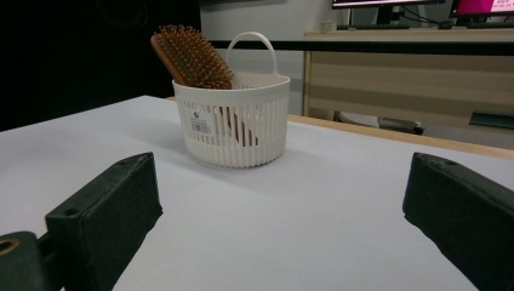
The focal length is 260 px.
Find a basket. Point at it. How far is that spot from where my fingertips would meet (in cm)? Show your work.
Where the fingertips would meet: pixel (277, 160), depth: about 11.2 cm
Basket: pixel (233, 119), depth: about 30.2 cm
Ahead = object depth - fingertip depth = 30.2 - 11.2 = 19.0 cm
Right of the fingertips: about -3.5 cm
Down from the fingertips: about -3.6 cm
Straight-line distance = sqrt(ahead^2 + right^2 + down^2) = sqrt(19.0^2 + (-3.5)^2 + (-3.6)^2) = 19.7 cm
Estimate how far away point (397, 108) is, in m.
1.342
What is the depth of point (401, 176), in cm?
30.5
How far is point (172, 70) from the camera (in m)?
0.355
